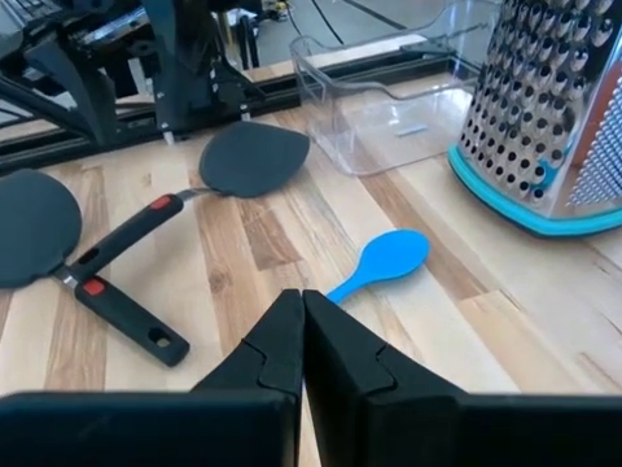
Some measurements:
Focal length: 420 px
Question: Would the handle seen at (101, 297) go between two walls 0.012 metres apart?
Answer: No

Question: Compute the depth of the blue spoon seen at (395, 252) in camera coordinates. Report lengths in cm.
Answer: 34.3 centimetres

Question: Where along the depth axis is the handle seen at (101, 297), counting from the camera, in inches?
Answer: 13.2 inches

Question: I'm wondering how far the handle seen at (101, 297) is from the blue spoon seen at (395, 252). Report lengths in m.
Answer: 0.240 metres

